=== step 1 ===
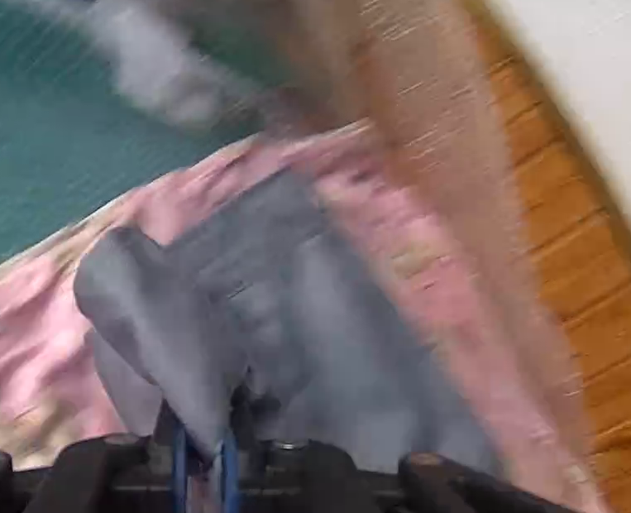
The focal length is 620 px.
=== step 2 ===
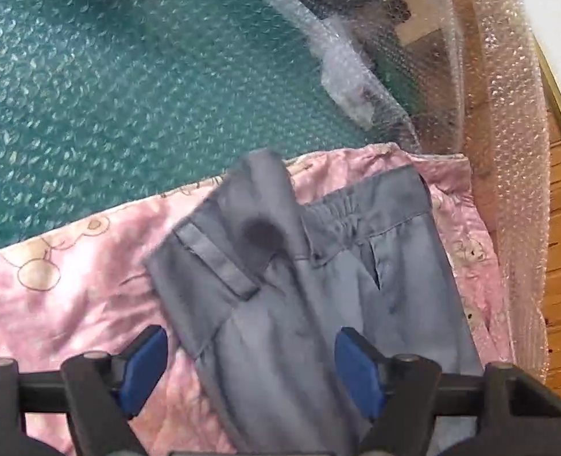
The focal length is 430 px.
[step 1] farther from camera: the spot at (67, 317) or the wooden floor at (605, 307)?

the wooden floor at (605, 307)

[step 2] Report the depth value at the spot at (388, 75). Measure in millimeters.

490 mm

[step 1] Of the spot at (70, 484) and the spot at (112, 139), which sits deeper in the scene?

the spot at (112, 139)

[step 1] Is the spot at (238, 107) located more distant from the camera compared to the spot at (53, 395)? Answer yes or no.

yes

